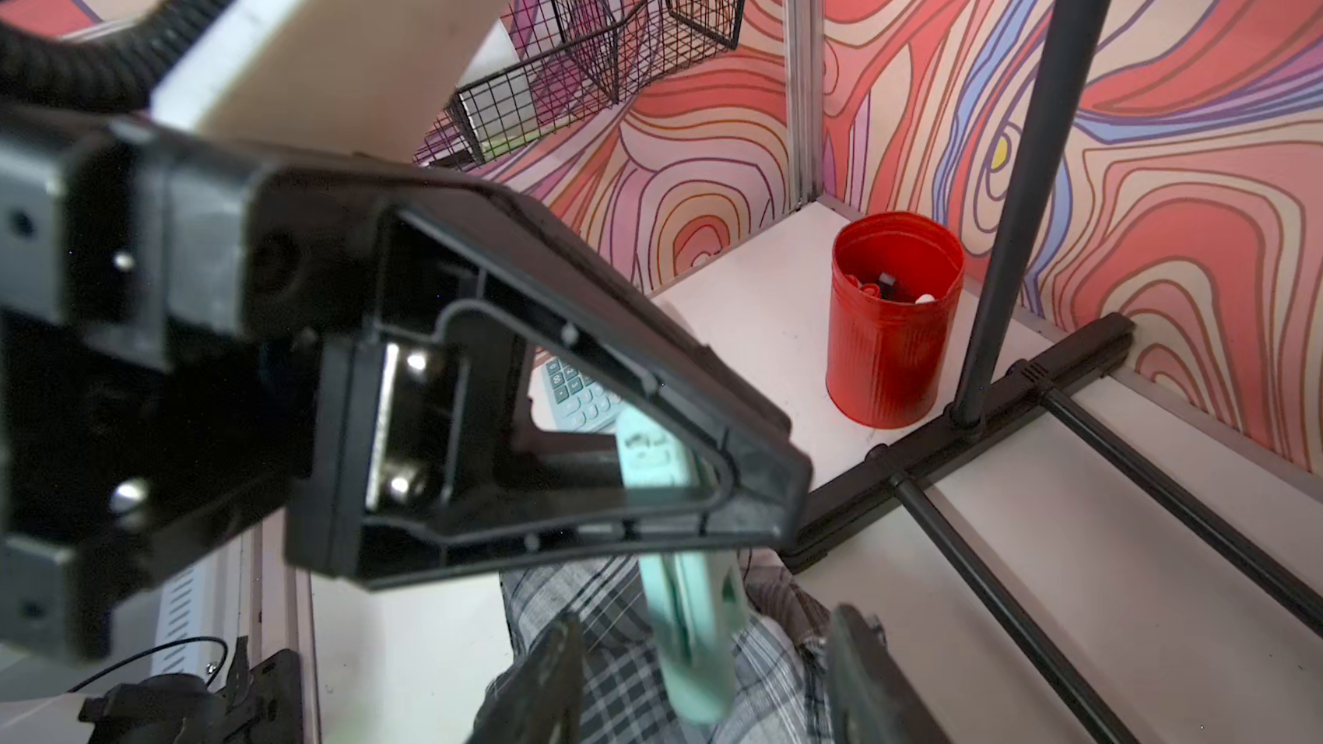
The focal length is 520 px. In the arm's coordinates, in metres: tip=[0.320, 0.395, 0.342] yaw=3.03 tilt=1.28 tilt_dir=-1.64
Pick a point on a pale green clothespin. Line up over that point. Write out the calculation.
Pale green clothespin: at (691, 647)
Spot straight below the gripper: (715, 642)
Error right in the picture ≈ -0.005 m
Error up in the picture ≈ -0.001 m
Picture right, in the arm's axes = (cos(yaw), sin(yaw)) = (cos(3.03), sin(3.03)) = (-0.994, 0.111)
Picture up, in the arm's axes = (-sin(yaw), cos(yaw)) = (-0.111, -0.994)
Move = error right * picture right + error up * picture up = -0.005 * (-0.994, 0.111) + (-0.001) * (-0.111, -0.994) = (0.005, 0.000) m
Goal = tip + move = (0.320, 0.395) + (0.005, 0.000) = (0.325, 0.395) m
Distance to move = sqrt(0.005^2 + 0.000^2) = 0.005 m
Already lined up (within 0.02 m)? 0.005 < 0.02, so yes
